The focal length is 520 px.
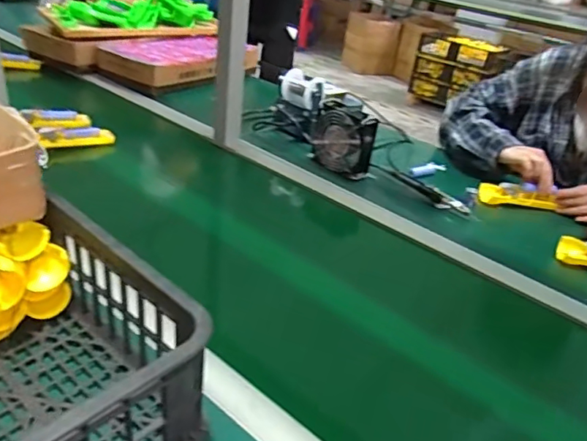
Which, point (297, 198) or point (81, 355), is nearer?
point (81, 355)

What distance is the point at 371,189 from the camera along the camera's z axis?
38.33 inches

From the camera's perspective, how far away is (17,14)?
2020mm

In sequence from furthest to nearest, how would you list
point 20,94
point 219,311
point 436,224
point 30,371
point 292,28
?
point 292,28
point 20,94
point 219,311
point 436,224
point 30,371

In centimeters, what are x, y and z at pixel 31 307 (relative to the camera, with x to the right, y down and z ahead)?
(-28.4, 9.4, 56.3)

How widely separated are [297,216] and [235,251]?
161mm

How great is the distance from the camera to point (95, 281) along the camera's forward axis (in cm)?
53.7

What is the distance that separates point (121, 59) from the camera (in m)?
1.28

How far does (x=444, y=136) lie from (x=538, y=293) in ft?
1.54

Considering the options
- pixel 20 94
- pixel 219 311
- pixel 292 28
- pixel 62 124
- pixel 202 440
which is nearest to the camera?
pixel 202 440

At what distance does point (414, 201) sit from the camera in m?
0.95

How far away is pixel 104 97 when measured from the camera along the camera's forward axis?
57.38 inches

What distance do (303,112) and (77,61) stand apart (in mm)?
630

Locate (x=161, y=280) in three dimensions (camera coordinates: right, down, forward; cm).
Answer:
(-11.5, 5.3, 45.6)

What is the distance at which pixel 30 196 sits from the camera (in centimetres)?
52.0

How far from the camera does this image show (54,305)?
576 mm

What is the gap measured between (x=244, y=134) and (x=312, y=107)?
16.5 cm

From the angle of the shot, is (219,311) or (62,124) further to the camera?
(219,311)

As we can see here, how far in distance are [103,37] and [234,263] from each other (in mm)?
717

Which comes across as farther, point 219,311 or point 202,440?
point 219,311

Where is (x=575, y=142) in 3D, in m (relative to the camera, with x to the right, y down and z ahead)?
(0.584, -0.160, 1.084)

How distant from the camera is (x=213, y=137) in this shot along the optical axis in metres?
1.05

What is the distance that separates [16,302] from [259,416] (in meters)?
0.27
